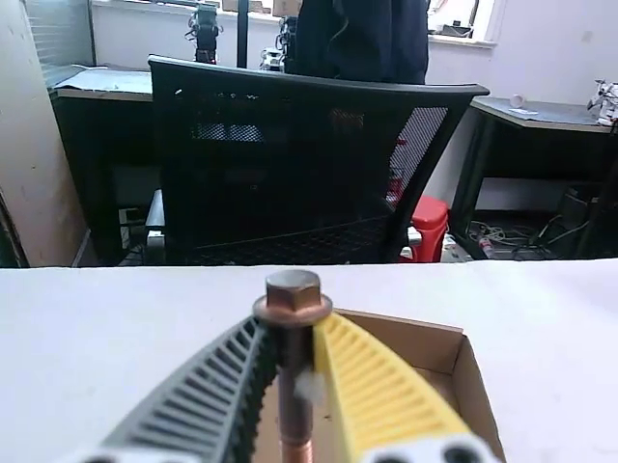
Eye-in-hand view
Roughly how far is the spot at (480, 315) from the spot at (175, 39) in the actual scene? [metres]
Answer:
1.43
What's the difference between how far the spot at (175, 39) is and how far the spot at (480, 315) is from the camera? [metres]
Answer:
1.02
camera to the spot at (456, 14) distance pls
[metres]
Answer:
1.89
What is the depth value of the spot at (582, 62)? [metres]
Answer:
1.95
